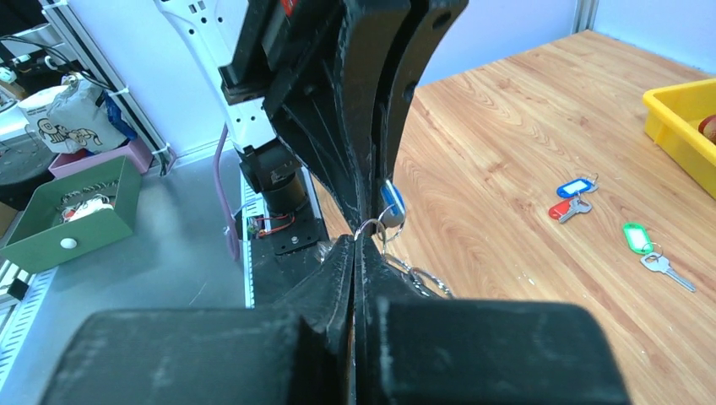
Report fingertip-to-red-tagged key at (560, 208) range.
Approximately 0.435 metres
What's the straight-line gap from fingertip to the green-tagged key at (635, 231)?
Approximately 0.444 metres
